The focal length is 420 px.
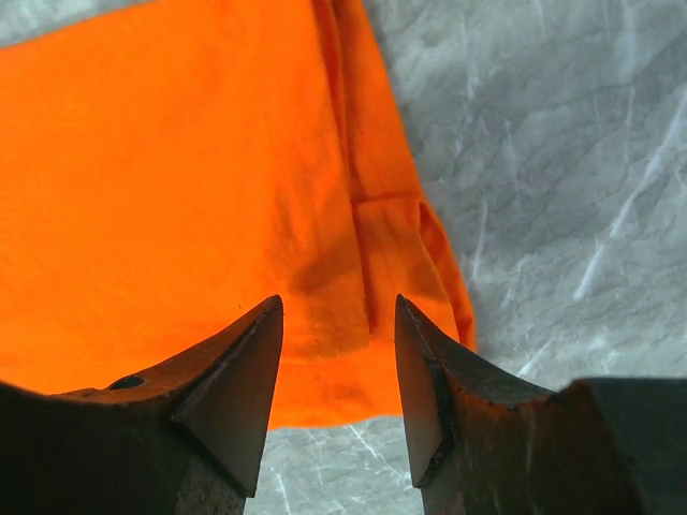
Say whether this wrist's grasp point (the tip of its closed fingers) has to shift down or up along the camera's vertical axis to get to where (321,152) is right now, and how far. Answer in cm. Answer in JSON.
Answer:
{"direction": "up", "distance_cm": 5.4}

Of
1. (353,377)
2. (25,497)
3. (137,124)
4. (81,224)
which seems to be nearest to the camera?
(25,497)

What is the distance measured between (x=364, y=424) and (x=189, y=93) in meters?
0.169

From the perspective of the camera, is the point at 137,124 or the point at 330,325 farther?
the point at 330,325

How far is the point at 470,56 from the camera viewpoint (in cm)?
12.8

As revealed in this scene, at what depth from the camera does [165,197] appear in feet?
0.523

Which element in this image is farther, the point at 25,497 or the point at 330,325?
the point at 330,325

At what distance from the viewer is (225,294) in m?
0.178

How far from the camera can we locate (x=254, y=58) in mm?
133

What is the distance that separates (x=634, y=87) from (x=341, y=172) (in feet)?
0.314

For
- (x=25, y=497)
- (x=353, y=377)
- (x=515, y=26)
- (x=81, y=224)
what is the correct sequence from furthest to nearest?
(x=353, y=377), (x=81, y=224), (x=515, y=26), (x=25, y=497)

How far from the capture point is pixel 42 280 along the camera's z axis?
181mm

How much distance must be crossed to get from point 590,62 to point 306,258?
4.54 inches

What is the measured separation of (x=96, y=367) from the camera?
0.668ft

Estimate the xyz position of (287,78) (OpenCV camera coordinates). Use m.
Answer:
(-0.021, -0.057, 0.135)

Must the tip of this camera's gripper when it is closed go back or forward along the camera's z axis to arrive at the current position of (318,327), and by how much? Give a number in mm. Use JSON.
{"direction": "forward", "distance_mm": 29}

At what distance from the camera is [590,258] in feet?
0.519

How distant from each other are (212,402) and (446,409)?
0.042 metres

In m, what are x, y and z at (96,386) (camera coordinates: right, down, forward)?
(-0.128, 0.066, 0.209)

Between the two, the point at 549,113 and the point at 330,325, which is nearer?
the point at 549,113

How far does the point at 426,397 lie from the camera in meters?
0.082

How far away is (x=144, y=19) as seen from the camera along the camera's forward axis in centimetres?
13.0

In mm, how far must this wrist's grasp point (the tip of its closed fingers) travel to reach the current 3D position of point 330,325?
31

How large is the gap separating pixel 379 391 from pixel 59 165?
0.160 meters

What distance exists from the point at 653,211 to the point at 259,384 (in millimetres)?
145

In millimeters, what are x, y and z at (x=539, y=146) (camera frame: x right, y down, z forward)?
(62, -36, 140)

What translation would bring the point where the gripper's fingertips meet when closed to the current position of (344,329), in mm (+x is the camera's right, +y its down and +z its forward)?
(2, 13, 29)
